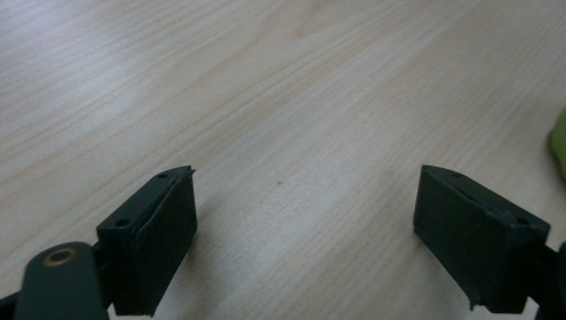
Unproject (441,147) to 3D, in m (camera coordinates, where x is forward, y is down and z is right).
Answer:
(0.126, -0.006, 0.069)

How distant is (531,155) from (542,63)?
0.212 feet

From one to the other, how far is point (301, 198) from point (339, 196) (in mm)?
15

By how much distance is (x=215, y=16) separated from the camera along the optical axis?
0.170 metres

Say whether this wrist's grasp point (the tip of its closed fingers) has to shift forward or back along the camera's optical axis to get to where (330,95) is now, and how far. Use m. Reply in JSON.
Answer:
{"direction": "forward", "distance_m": 0.027}

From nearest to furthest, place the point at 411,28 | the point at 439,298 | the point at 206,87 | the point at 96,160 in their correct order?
the point at 439,298, the point at 96,160, the point at 206,87, the point at 411,28

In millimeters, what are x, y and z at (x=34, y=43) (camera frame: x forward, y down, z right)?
(156, -63, -135)

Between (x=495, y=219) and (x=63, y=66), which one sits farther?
(x=63, y=66)

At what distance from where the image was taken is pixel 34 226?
106mm

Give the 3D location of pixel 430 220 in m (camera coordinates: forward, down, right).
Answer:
(0.083, 0.017, 0.043)

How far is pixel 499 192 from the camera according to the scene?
115 mm

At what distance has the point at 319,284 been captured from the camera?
0.322 ft

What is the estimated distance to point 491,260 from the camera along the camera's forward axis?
63mm

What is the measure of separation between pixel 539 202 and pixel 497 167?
1.9 centimetres

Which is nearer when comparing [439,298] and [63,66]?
[439,298]

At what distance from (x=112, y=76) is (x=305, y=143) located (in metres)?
0.103

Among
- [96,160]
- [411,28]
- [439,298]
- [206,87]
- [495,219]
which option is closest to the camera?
[495,219]

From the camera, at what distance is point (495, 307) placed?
0.064 meters

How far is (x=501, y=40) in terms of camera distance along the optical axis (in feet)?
0.534

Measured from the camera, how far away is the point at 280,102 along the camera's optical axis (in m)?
0.138

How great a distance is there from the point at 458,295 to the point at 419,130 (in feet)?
0.225

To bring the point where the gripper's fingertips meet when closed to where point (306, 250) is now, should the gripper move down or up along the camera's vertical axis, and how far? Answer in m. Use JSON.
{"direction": "down", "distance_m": 0.025}

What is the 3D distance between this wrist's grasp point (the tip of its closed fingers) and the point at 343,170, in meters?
0.017

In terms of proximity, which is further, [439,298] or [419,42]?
[419,42]

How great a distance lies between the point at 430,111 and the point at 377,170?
0.044 meters

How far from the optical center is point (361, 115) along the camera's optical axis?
13.5 centimetres

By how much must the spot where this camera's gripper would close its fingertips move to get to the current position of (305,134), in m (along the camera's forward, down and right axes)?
(0.015, -0.019, 0.000)
